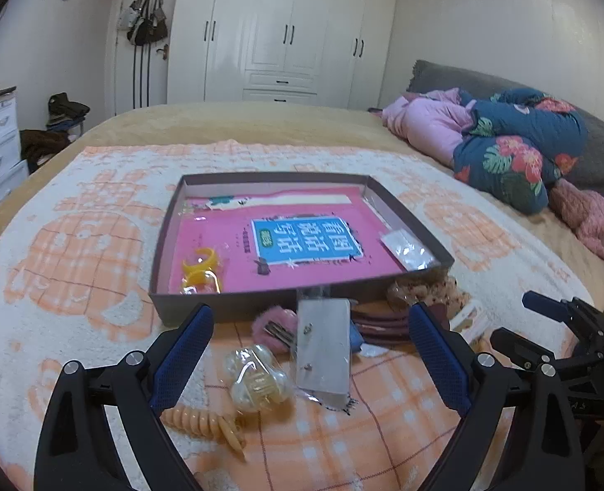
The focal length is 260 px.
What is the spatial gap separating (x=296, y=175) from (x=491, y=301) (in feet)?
1.06

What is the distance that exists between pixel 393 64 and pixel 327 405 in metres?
3.06

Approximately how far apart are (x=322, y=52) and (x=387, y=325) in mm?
2790

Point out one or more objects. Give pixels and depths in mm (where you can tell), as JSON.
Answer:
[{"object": "shallow dark box", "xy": [235, 310], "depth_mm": 190}, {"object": "small clear bag", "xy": [407, 250]}, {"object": "orange spiral tie", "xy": [204, 422]}, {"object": "bagged pearly clip", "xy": [258, 378], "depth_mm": 132}, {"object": "earring card", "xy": [324, 349], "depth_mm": 161}, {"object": "pink fluffy clip", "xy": [272, 326], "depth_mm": 168}]

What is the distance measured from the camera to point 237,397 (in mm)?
124

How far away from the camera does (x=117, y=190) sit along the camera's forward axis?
1.107ft

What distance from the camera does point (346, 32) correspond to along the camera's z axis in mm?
1974

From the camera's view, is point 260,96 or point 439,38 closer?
point 439,38

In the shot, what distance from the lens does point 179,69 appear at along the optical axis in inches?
71.55

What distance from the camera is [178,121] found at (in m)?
0.80

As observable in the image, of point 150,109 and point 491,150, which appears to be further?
point 150,109

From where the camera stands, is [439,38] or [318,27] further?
[318,27]

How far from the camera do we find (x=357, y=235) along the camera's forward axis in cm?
32.2

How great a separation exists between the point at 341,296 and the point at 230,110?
1.15 meters

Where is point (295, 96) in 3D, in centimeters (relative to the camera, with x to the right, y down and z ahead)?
(-7.6, -154.2, 233.2)

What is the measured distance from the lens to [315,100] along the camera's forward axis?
7.892ft

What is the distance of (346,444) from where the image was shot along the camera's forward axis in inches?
4.89

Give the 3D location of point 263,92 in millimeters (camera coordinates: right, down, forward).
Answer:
(-401, -1535, 2222)
